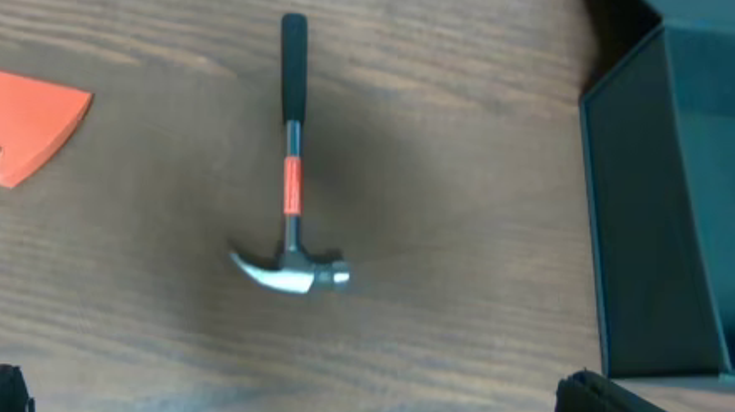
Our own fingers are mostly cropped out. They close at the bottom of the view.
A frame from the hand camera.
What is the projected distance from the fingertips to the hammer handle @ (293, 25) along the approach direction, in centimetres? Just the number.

30.1

